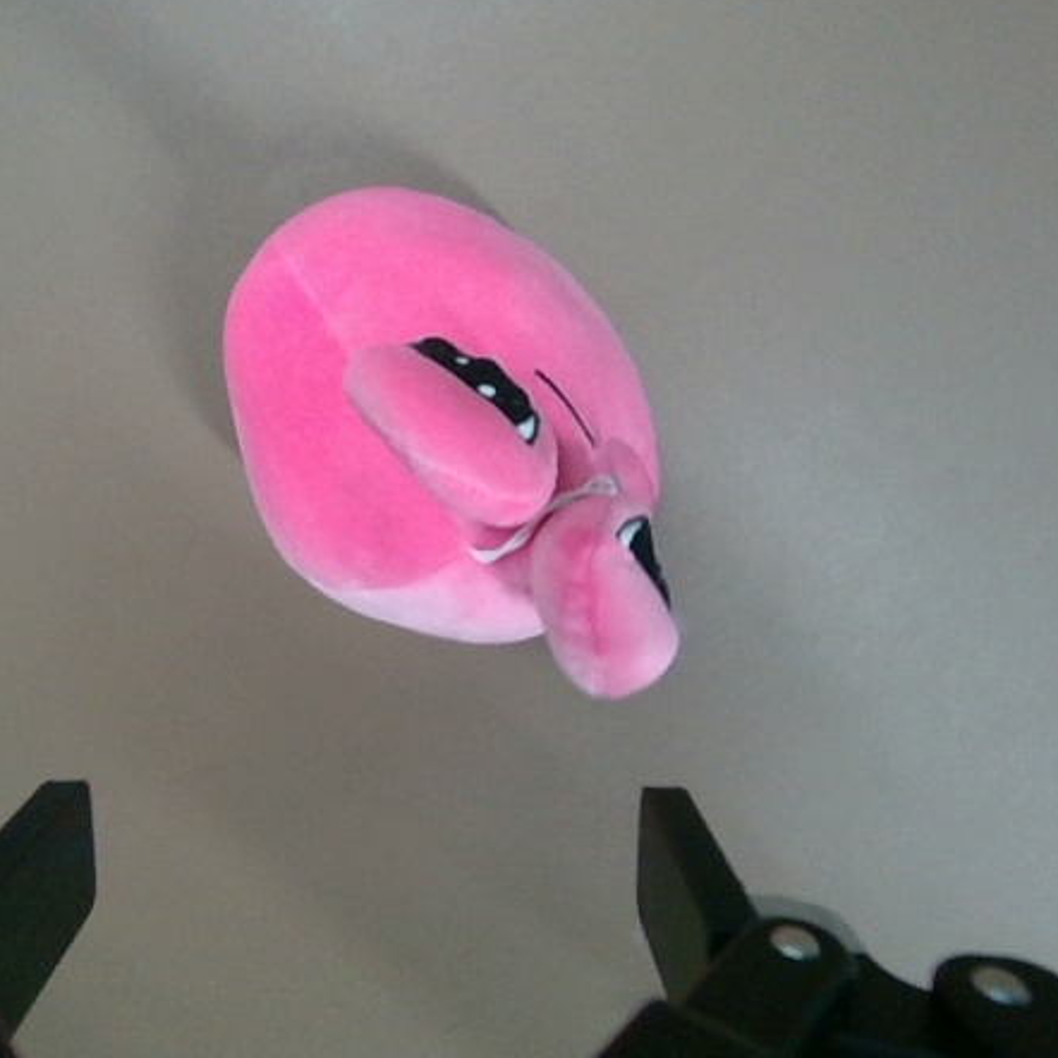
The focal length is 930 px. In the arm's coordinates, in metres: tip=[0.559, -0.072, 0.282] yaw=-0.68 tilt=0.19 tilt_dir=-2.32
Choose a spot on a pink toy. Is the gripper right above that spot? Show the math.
Pink toy: pixel (388, 501)
Going straight down, the gripper lands at: (412, 459)
Gap right in the image ≈ -0.004 m
Gap up in the image ≈ 0.018 m (as if seen from straight overhead; perspective puts the point's pixel below the landing spot)
Image right, in the arm's axes = (cos(yaw), sin(yaw)) = (cos(-0.68), sin(-0.68)) = (0.778, -0.629)
Image up, in the arm's axes = (-sin(yaw), cos(yaw)) = (0.629, 0.778)
Move = gap right · image right + gap up · image up = -0.004 · (0.778, -0.629) + 0.018 · (0.629, 0.778) = (0.008, 0.017) m
New position = tip + move = (0.559, -0.072) + (0.008, 0.017) = (0.567, -0.055) m
Length of the move = √(0.008² + 0.017²) = 0.019 m
Lined up (within 0.02 m)? 0.019 < 0.02, so yes
